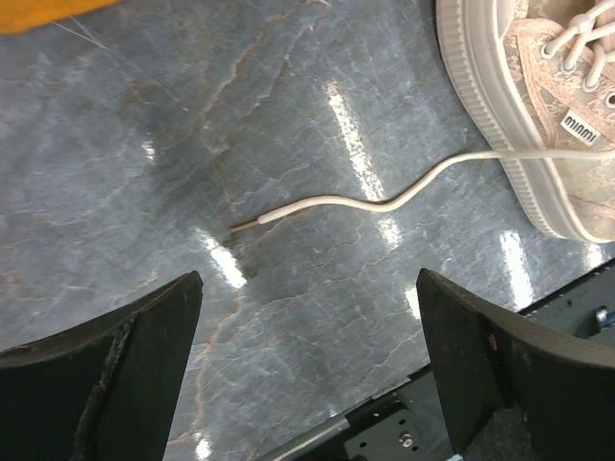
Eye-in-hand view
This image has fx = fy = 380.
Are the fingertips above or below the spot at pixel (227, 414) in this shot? above
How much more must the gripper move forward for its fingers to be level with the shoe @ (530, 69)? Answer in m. 0.128m
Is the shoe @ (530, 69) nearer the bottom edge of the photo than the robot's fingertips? no
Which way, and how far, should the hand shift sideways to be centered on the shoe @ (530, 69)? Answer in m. right by 0.128m
